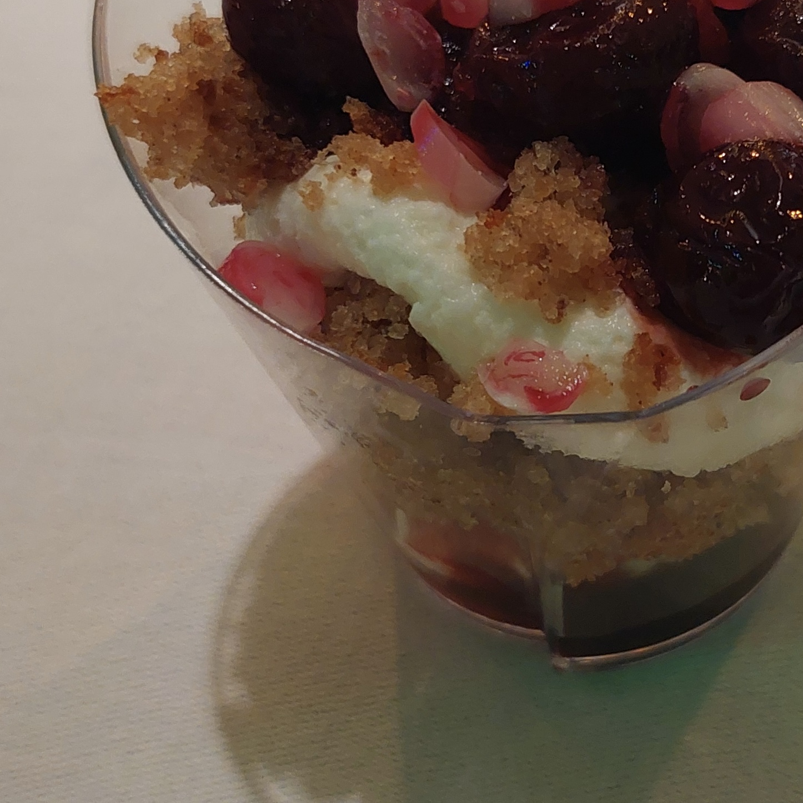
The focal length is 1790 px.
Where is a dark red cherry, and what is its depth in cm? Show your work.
Position in the image: (582, 63)
Opposite edges: (448, 117), (693, 14)
Size in pixels = sqrt((693 - 448)^2 + (117 - 14)^2) = 266 px
Actual size: about 2.1 cm
Depth = focal length * actual size / size in pixels = 1790 * 2.1 / 266 = 14.1 cm
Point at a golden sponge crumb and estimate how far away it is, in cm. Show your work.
Position in the image: (203, 116)
Opposite edges: (137, 52), (286, 181)
Size in pixels = sqrt((286 - 137)^2 + (181 - 52)^2) = 197 px
Actual size: about 1.6 cm
Depth = focal length * actual size / size in pixels = 1790 * 1.6 / 197 = 14.5 cm
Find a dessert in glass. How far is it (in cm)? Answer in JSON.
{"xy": [564, 131], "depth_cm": 14.0}
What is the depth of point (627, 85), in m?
0.138
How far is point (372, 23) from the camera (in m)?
0.145
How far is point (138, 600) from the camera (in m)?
0.168
